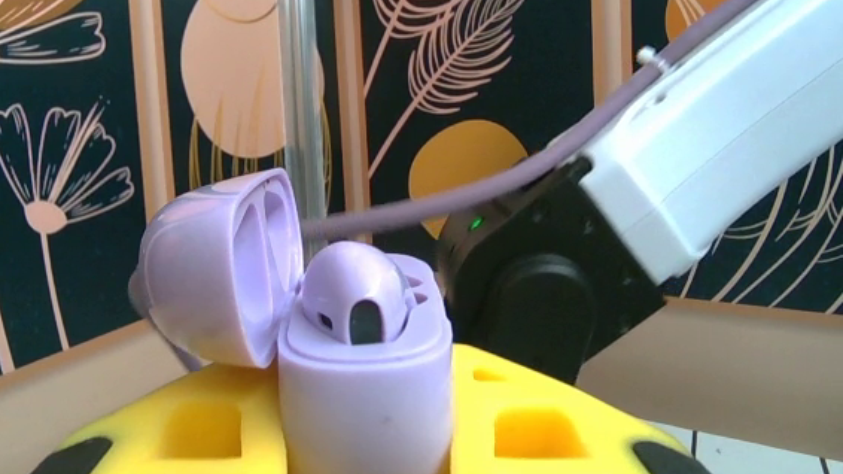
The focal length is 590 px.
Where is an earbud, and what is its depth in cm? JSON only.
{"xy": [358, 298], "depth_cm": 6.3}
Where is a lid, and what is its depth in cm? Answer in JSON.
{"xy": [222, 249], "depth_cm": 6.7}
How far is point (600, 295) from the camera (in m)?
0.200
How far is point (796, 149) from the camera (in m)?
0.201
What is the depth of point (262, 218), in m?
0.079
